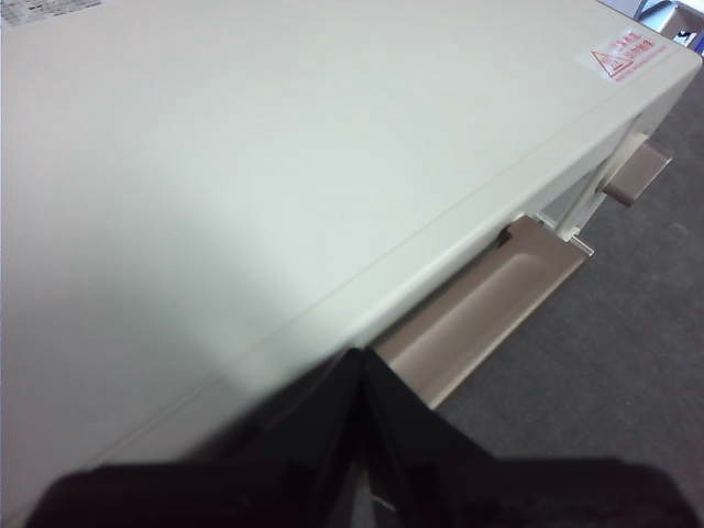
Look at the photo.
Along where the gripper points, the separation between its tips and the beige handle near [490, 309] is 0.037 m.
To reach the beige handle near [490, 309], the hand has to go right.
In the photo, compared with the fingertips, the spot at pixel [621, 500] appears lower.
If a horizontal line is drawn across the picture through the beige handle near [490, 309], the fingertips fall below it.
